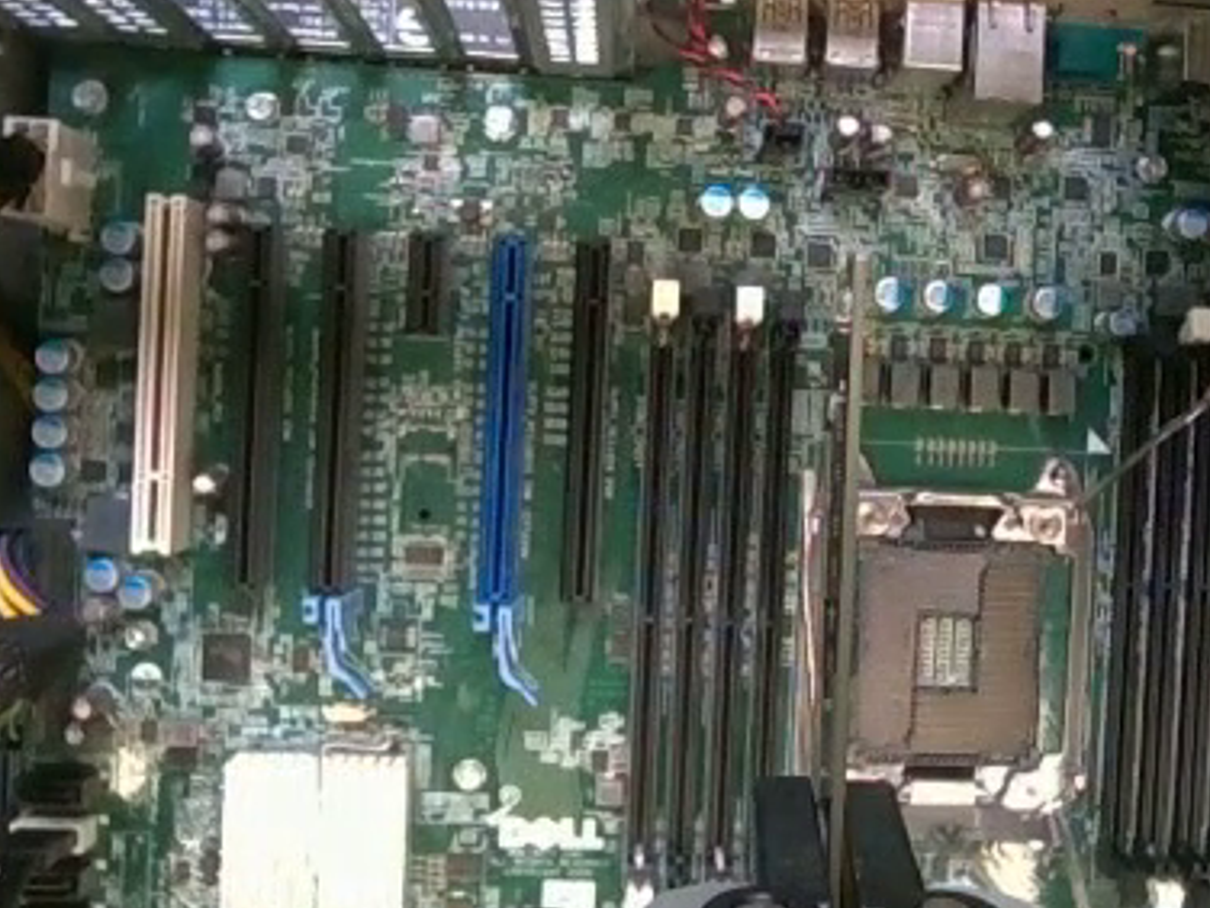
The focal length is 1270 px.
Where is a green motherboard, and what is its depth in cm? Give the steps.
Pixel: (390, 713)
Edge pixels: (84, 571), (1111, 574)
Size in the image = sqrt((1111 - 84)^2 + (574 - 571)^2) = 1027 px
Physical size ≈ 25.9 cm
Distance = focal length * physical size / size in the image = 1270 * 25.9 / 1027 = 32.0 cm
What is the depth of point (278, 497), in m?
0.318
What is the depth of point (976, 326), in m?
0.331
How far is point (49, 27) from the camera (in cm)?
29.6
